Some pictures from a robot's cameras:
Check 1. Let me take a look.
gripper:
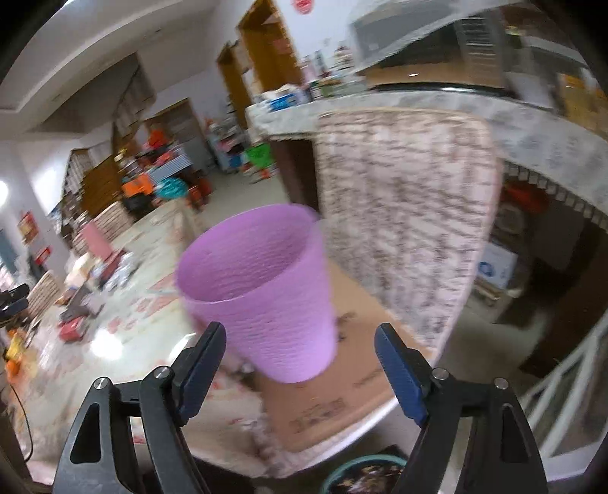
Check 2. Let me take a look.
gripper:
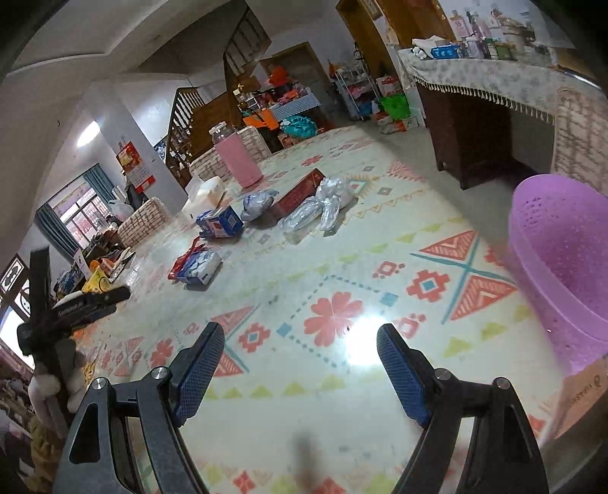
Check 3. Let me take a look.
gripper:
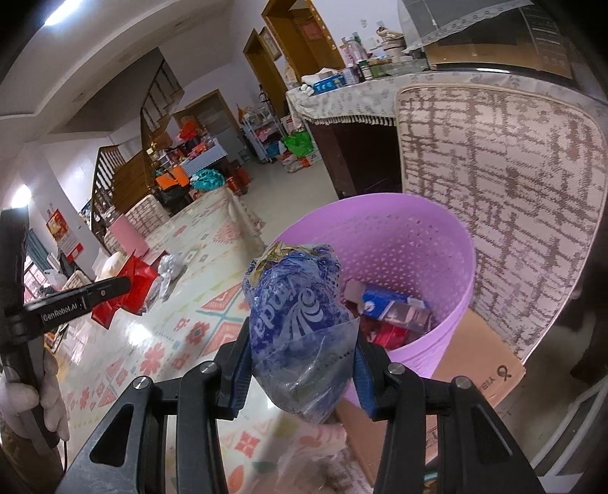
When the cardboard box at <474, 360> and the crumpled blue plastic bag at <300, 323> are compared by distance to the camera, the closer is the crumpled blue plastic bag.
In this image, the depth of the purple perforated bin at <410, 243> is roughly 0.272m.
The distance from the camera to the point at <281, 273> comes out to 0.101m.
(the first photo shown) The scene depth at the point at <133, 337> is 0.260m.
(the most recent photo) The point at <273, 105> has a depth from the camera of 3.248m.
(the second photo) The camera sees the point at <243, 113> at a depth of 2.421m.
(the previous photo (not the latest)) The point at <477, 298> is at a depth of 0.140m.
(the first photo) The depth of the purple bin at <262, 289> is 0.223m.
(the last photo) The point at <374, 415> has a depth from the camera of 0.062m.
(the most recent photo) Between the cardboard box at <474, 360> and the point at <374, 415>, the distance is 0.359m.
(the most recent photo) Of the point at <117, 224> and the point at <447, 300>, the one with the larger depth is the point at <117, 224>.
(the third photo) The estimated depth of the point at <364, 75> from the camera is 0.779m.
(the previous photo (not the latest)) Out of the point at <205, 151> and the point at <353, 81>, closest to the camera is the point at <353, 81>.
